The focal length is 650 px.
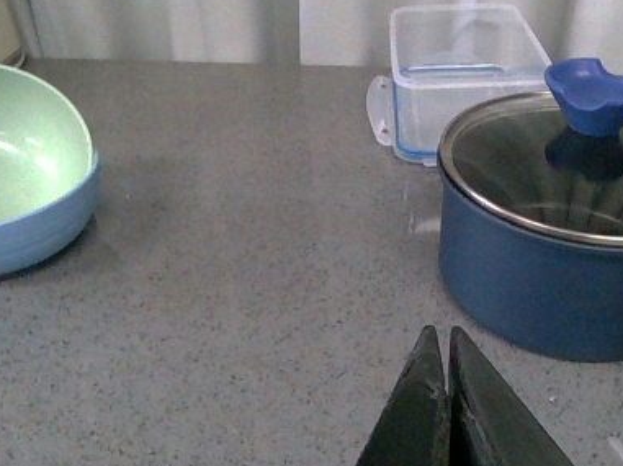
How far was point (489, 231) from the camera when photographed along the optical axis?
33.6 cm

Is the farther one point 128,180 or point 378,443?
point 128,180

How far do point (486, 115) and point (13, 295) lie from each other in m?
0.322

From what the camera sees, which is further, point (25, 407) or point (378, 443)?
point (25, 407)

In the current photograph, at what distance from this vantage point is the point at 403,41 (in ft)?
2.287

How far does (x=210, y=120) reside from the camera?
0.634 m

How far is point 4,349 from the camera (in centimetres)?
39.5

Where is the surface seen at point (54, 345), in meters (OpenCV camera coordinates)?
(-0.147, 0.064, 0.393)

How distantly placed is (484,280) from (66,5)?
609mm

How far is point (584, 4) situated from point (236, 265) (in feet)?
1.594

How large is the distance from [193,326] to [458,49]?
462 millimetres

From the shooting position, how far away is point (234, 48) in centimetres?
74.9

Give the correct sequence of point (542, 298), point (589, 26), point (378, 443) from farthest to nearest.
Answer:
point (589, 26) → point (542, 298) → point (378, 443)

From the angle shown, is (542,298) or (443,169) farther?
(443,169)

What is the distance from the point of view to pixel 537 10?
26.40 inches

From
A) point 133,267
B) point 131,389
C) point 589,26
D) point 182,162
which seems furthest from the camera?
point 589,26

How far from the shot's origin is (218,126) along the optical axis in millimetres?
620

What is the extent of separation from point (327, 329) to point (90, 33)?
54.2cm

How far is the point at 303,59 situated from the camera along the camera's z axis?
0.746m

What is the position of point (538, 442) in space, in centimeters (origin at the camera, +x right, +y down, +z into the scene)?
(2.6, 2.4, 7.3)

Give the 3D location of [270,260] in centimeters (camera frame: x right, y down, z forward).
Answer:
(-2.7, 1.8, 44.6)

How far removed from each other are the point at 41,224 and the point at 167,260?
3.19 inches

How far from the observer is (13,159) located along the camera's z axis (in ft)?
1.589
